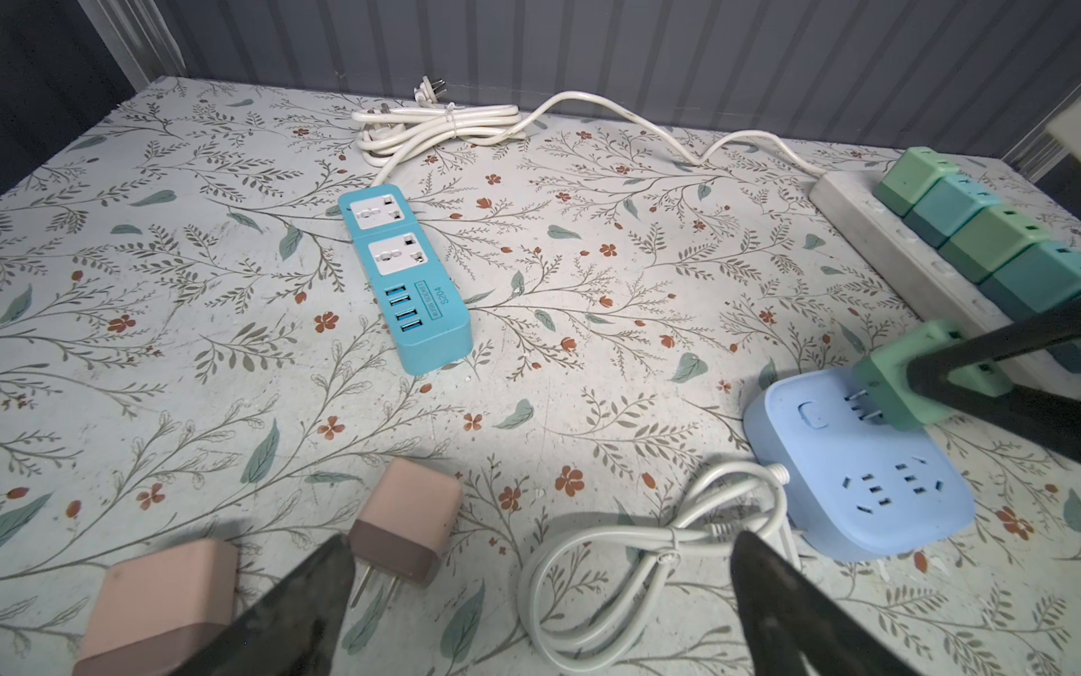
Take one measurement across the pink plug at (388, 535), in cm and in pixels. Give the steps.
Actual size ≈ 4.3 cm
Edges: (354, 523), (440, 555)
Size in pixels = √((440 - 354)² + (555 - 523)²) = 92 px
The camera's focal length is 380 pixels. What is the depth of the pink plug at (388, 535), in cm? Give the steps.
Depth = focal length × actual size / size in pixels = 380 × 4.3 / 92 = 17.8 cm
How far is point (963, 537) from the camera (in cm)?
22.9
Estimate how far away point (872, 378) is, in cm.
21.5
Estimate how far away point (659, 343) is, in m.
0.289
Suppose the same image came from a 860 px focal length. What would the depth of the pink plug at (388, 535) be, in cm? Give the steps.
Depth = focal length × actual size / size in pixels = 860 × 4.3 / 92 = 40.2 cm
